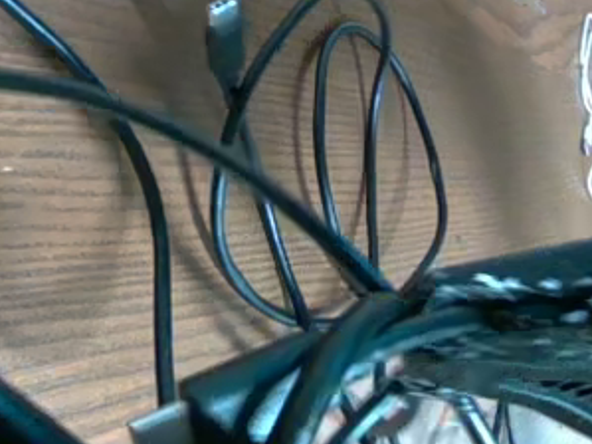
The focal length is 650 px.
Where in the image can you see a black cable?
[309, 413]

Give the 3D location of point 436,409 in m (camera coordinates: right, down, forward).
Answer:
(0.080, 0.107, 0.366)

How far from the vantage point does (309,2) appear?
0.268 m

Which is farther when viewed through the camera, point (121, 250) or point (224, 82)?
point (224, 82)

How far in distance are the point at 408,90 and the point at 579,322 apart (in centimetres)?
24.5

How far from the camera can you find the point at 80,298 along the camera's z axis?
0.575 ft

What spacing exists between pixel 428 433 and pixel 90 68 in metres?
0.274

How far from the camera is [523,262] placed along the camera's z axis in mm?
102

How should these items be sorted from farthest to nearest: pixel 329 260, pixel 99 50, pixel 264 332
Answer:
pixel 329 260
pixel 264 332
pixel 99 50

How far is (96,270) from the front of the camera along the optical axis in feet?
0.592

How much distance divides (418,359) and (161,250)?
0.110m

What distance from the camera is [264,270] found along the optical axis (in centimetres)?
24.3

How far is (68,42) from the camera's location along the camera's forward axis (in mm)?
176

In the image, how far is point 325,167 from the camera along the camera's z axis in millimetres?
268

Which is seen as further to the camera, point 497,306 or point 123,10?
point 123,10

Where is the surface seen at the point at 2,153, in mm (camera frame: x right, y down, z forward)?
(-74, -17, 159)

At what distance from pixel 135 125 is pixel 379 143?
152 mm

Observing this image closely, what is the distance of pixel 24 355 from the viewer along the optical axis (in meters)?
0.161
